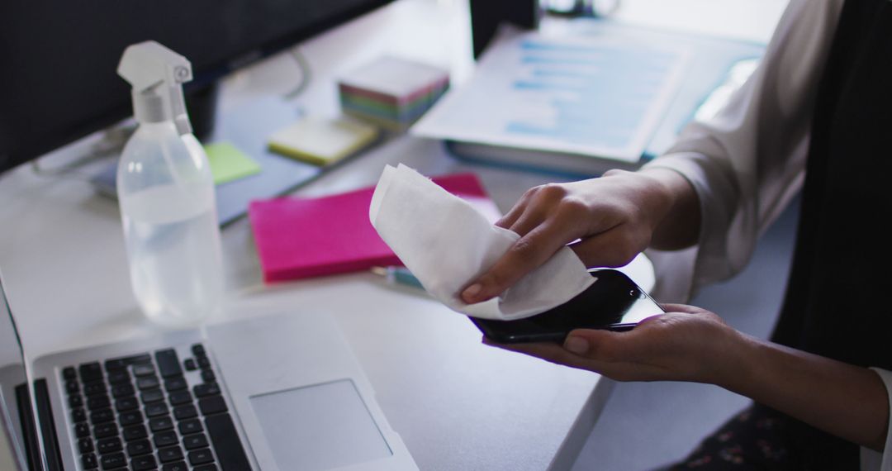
What's the grasp width for the clear spray bottle @ (168, 197) in centimeters? -> 6.7 cm.
What distance separates the tissue paper @ (464, 248) from the smartphone @ (580, 311) in centimeters? -> 9.4 cm.
What depth does the camera see the yellow sticky note @ (322, 139) at in centimeters? -> 118.9 cm.
the paper document @ (561, 96) vs the smartphone @ (580, 311), which is further away -> The paper document.
Now find how far the white bottle cap @ (157, 83) is from the clear spray bottle @ (168, 197). Measure in centimeters. -> 9.0 cm.
How far from the camera would you say the clear spray bottle @ (168, 197) is in centimeters? -> 91.5 cm.
